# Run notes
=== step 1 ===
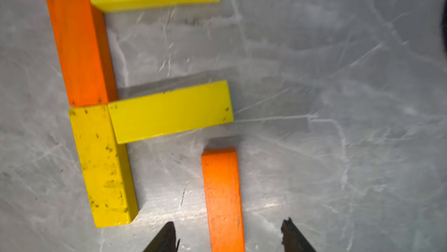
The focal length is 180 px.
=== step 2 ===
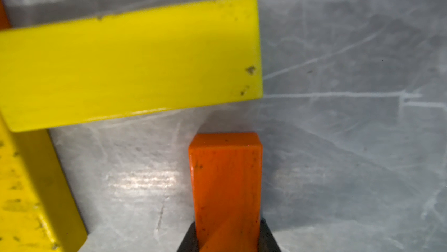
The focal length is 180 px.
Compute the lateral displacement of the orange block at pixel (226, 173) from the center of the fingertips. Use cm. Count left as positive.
+0.2

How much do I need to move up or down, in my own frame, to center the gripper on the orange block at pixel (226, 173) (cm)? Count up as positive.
+4.2

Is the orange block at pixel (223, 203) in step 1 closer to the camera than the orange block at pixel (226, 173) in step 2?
no

